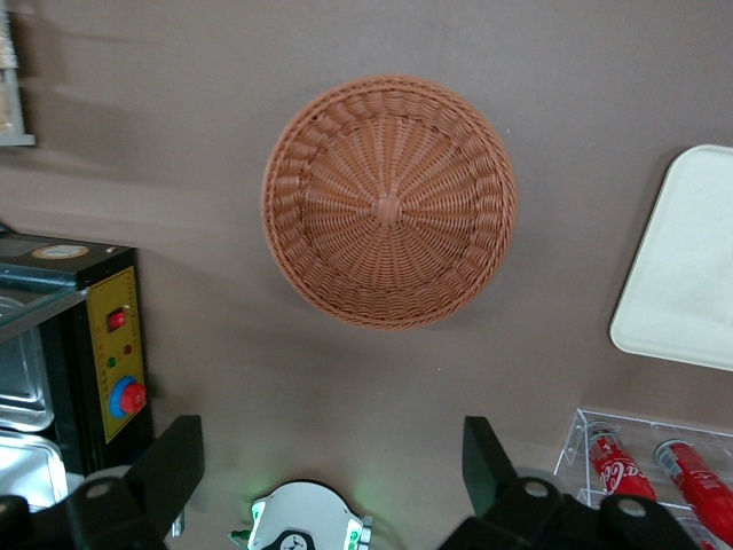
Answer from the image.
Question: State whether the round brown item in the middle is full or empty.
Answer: Empty

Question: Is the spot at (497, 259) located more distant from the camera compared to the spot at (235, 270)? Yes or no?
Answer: No.

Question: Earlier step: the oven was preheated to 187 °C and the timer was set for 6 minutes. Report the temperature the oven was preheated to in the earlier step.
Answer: The oven was preheated to 187 °C.

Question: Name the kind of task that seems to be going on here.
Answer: Robotic food or drink handling

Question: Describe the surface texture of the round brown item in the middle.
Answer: It has a woven wicker texture with strands radiating from the centre.

